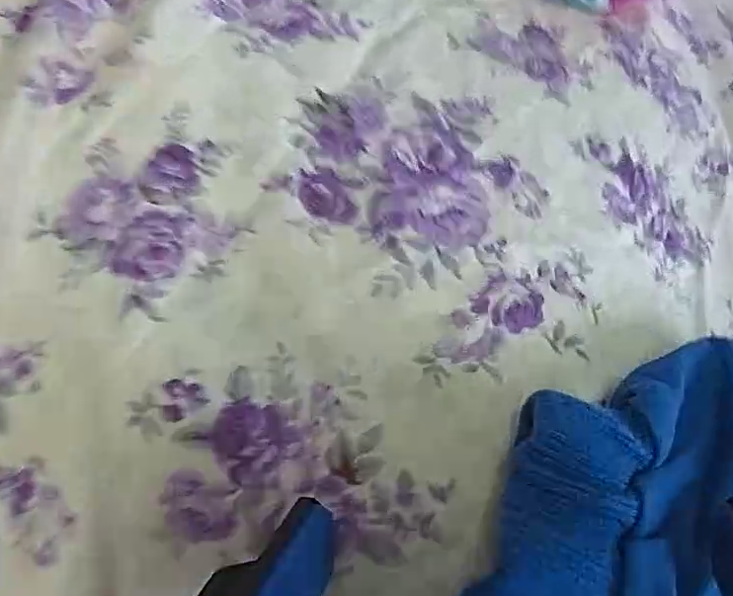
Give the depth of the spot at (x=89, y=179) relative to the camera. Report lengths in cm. About 15.6 cm.
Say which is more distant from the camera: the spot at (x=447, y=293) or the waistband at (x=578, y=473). The spot at (x=447, y=293), by depth.
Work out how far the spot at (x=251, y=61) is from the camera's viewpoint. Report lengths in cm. Roughly 19.1 cm.
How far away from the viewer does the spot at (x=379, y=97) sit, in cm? Depth: 19.5 cm.
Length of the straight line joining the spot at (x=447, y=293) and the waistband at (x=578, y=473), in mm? My estimate is 59 mm.
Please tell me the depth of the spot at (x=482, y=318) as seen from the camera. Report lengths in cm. Estimated at 15.7 cm.
